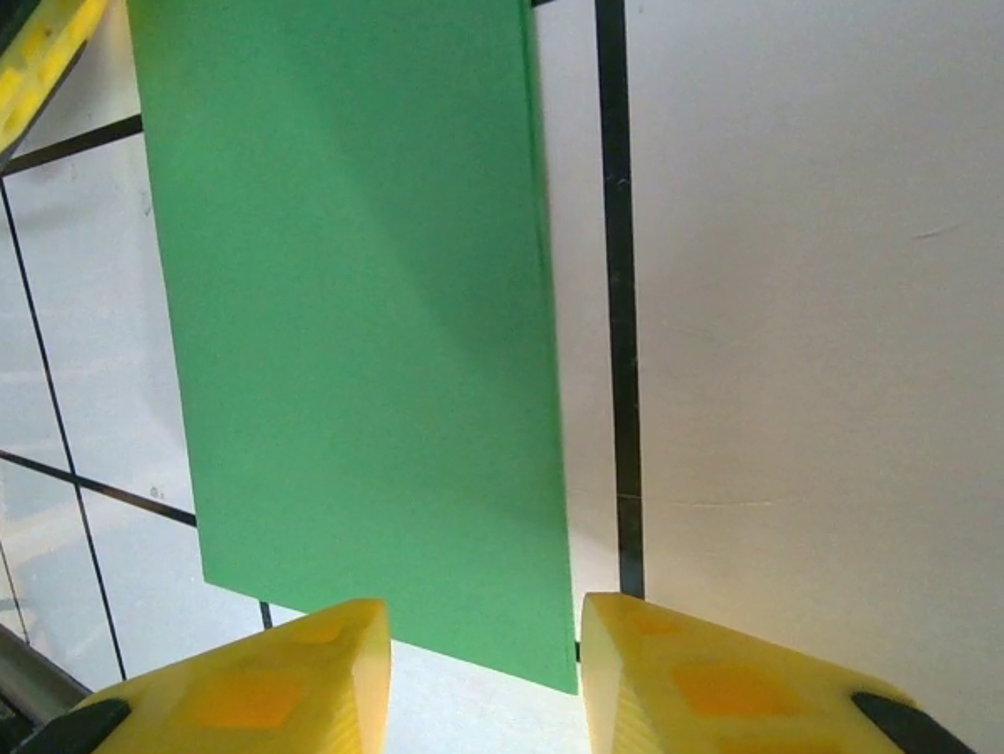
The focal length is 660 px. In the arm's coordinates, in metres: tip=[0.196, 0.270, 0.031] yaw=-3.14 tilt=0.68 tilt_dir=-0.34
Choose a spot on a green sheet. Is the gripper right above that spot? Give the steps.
Green sheet: at (341, 129)
Where the gripper would land: (555, 573)
Error right in the picture: about -0.041 m
Error up in the picture: about 0.072 m
Picture right, in the arm's axes = (cos(yaw), sin(yaw)) = (cos(-3.14), sin(-3.14)) = (-1.000, -0.002)
Picture up, in the arm's axes = (-sin(yaw), cos(yaw)) = (0.002, -1.000)
Move = error right * picture right + error up * picture up = -0.041 * (-1.000, -0.002) + 0.072 * (0.002, -1.000) = (0.041, -0.072) m
Target = tip + move = (0.196, 0.270) + (0.041, -0.072) = (0.237, 0.198) m
Distance to move = sqrt(0.041^2 + (-0.072)^2) = 0.083 m
Lined up (within 0.02 m)? 0.083 >= 0.02, so no
